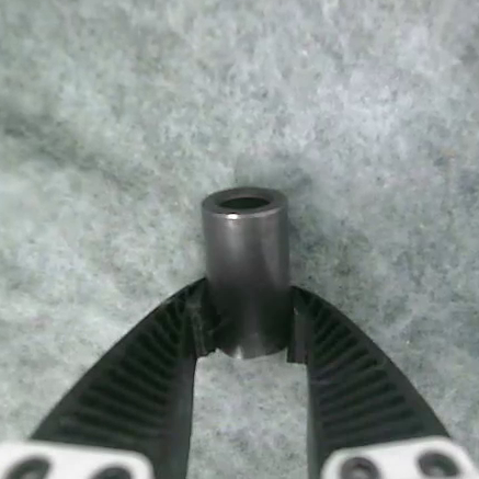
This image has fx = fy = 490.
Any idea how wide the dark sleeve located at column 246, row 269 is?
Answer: around 2 cm
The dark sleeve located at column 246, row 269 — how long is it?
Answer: around 4 cm
